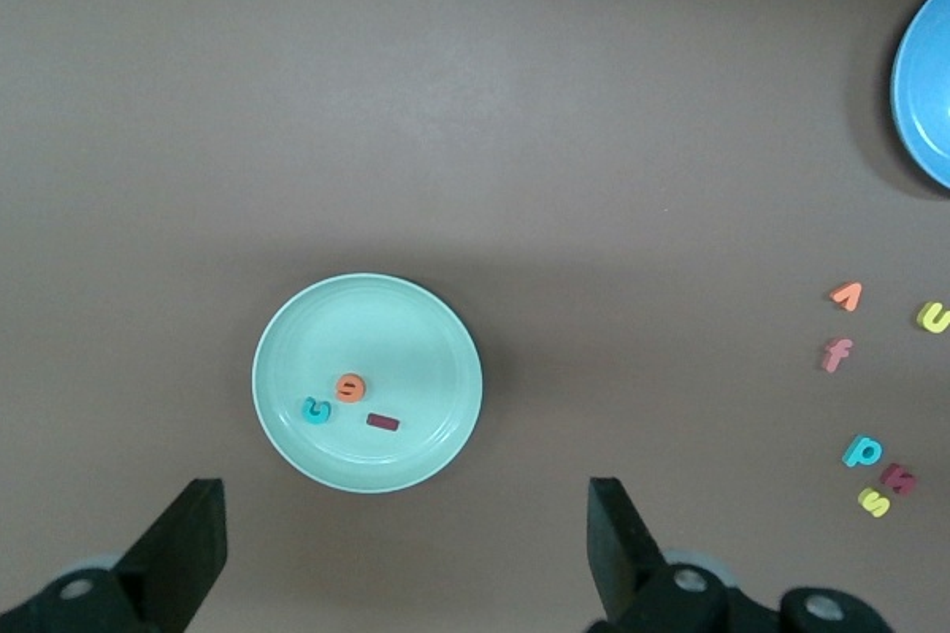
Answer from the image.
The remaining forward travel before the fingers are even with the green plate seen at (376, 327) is 374 millimeters.
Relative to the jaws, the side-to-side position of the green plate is 52 millimeters to the left.
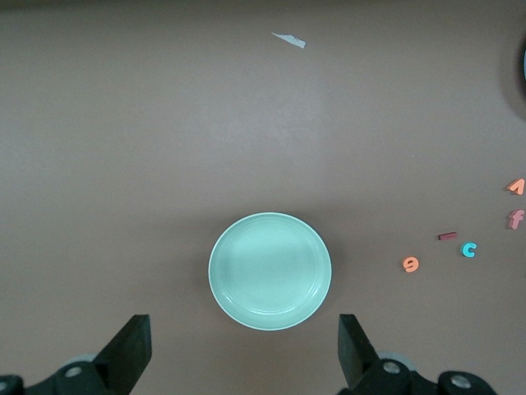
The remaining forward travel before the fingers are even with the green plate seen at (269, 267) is 361 millimeters.
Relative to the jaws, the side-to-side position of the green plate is 16 millimeters to the right.
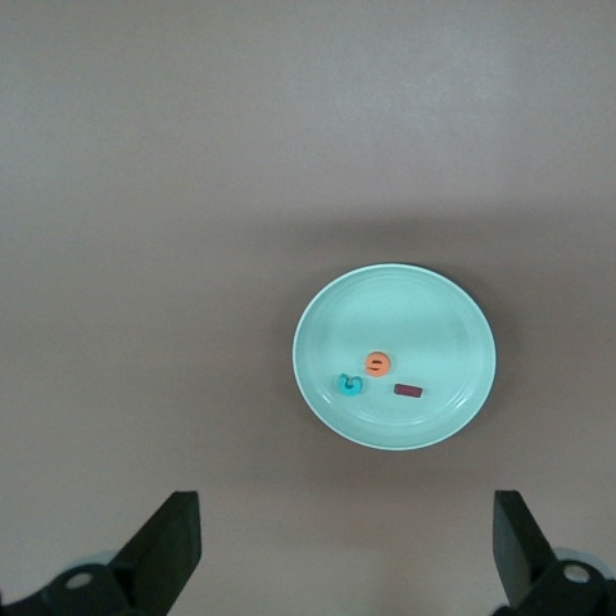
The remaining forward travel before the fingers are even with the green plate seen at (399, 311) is 328 millimeters.
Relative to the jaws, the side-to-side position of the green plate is 29 millimeters to the right.
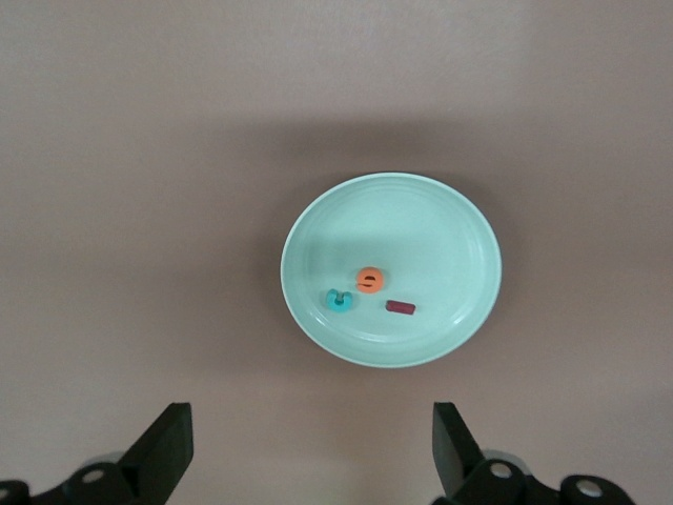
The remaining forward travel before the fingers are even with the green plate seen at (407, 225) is 210 millimeters.
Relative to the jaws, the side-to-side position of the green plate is 71 millimeters to the right.
